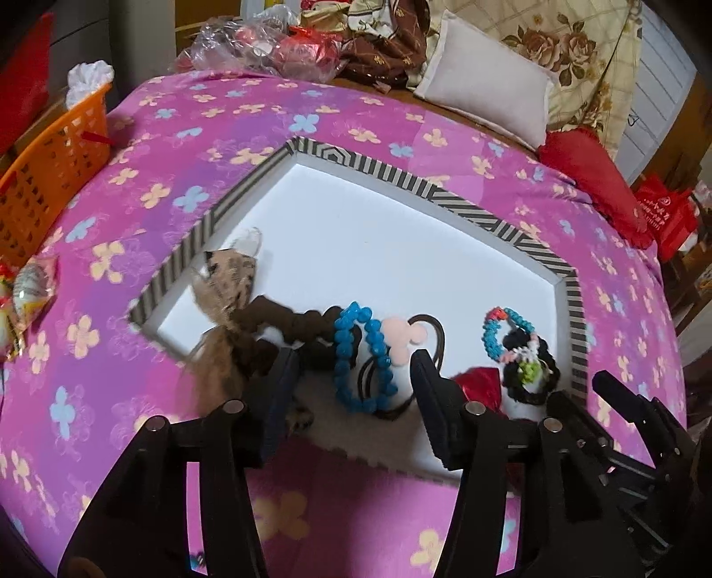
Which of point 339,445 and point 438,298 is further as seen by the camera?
point 438,298

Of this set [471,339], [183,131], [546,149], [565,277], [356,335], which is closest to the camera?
[356,335]

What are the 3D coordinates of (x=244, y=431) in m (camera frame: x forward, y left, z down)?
(0.069, 0.032, 0.042)

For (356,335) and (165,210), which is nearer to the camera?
(356,335)

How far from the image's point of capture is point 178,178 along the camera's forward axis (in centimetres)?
24.2

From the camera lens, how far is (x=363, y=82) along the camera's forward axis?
56.1cm

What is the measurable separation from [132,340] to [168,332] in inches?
1.38

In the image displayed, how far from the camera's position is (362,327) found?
0.188m

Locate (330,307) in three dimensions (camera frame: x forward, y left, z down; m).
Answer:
(0.179, 0.014, 0.011)

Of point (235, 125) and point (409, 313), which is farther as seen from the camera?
point (235, 125)

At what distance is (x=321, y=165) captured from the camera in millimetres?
260

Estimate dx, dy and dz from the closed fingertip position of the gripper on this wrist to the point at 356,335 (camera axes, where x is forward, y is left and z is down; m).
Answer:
(0.044, -0.003, -0.006)

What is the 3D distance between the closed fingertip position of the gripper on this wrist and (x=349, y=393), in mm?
38

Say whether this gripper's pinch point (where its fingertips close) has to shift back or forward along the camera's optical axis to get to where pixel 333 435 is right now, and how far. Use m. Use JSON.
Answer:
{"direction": "forward", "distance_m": 0.021}

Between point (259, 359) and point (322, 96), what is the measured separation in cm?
46.7

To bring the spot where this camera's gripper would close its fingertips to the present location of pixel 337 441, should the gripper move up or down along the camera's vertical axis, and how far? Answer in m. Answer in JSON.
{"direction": "down", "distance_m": 0.057}

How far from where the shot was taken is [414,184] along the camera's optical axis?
0.240 m

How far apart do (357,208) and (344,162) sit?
0.051 metres

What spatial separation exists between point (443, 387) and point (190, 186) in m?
0.291

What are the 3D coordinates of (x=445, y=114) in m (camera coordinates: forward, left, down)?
(0.554, -0.233, -0.441)

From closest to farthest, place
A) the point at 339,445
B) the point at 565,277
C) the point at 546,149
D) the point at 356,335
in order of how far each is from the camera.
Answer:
the point at 339,445, the point at 356,335, the point at 565,277, the point at 546,149

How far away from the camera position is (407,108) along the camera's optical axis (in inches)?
16.78

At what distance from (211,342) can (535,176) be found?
532mm

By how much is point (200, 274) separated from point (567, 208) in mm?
557

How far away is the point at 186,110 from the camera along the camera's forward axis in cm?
31.8

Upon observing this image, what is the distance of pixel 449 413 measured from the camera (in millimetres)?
77

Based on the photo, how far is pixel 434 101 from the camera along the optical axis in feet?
1.857
